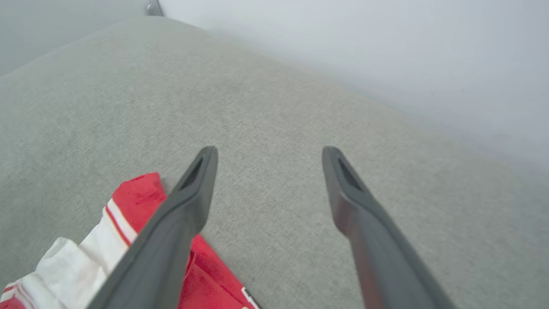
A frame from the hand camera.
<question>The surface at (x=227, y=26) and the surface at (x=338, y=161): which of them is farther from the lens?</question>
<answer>The surface at (x=227, y=26) is deeper.</answer>
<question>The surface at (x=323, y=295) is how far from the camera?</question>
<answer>22.1 centimeters from the camera.</answer>
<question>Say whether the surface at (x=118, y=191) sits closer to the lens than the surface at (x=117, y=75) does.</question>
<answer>yes</answer>
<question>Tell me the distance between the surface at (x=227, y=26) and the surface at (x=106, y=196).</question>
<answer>Estimated: 62.5 centimeters.</answer>
